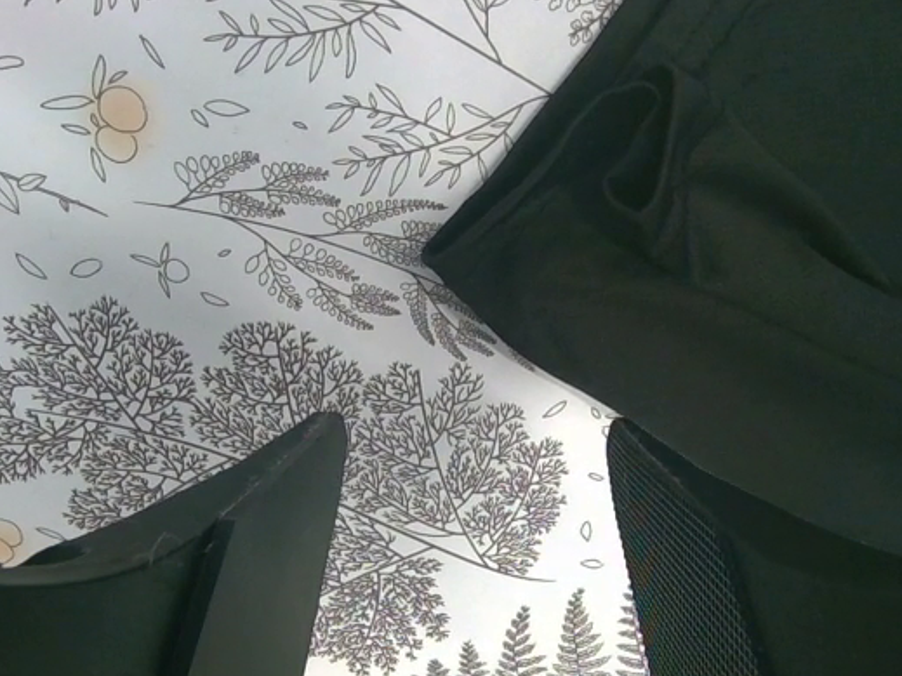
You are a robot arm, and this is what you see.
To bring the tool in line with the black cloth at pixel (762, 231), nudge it right.
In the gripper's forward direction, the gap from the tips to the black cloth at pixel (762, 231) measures 0.055m.
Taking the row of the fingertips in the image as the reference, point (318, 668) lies below it.
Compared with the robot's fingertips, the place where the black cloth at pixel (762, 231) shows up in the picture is higher.
